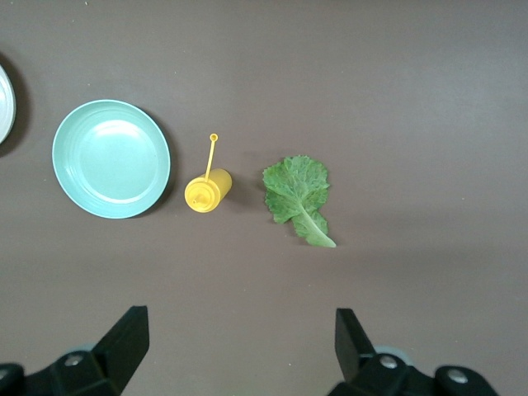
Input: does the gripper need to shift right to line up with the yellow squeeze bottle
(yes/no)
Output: no
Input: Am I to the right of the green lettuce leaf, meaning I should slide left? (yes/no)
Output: no
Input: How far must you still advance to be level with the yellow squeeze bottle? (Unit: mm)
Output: around 254 mm
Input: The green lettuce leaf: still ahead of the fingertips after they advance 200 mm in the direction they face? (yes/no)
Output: yes
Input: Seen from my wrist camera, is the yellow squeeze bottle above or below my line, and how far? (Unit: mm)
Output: up: 43 mm
